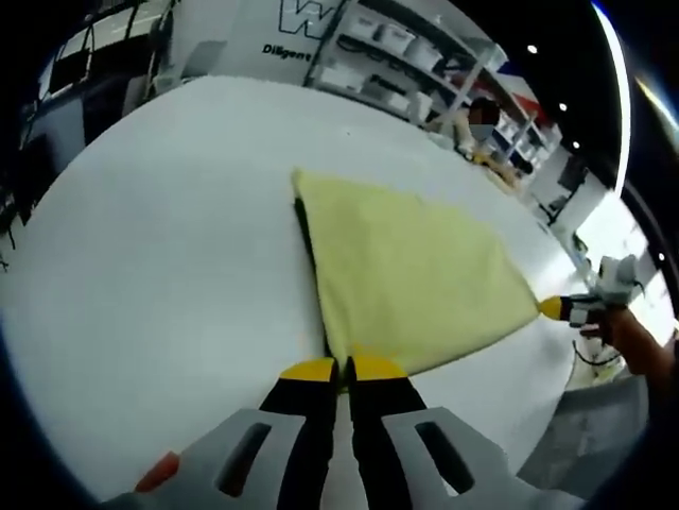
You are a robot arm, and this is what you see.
the white table located at (159, 234) observed depth: 129 millimeters
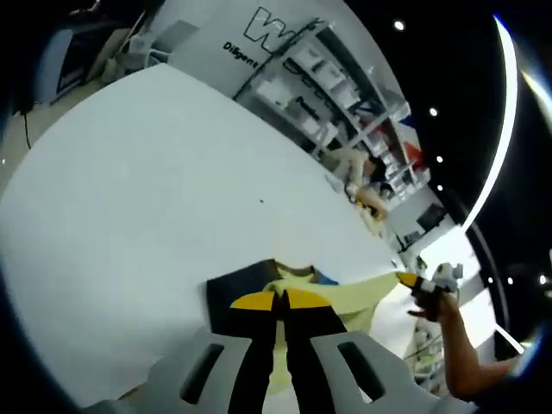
the white table located at (129, 190) observed depth: 189 millimeters
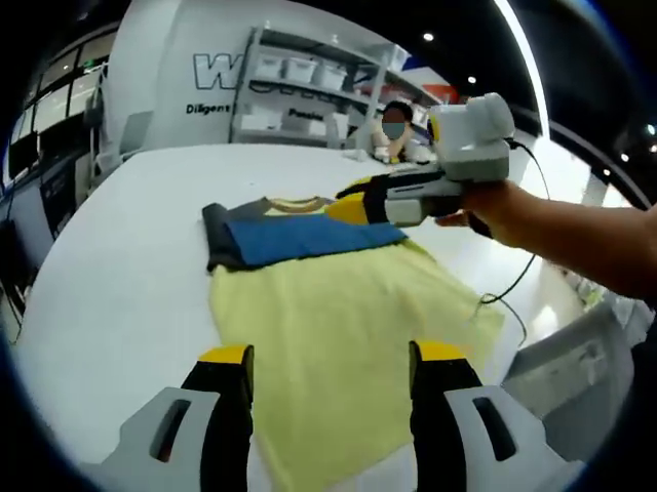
the yellow template located at (339, 338) observed depth: 202 millimeters
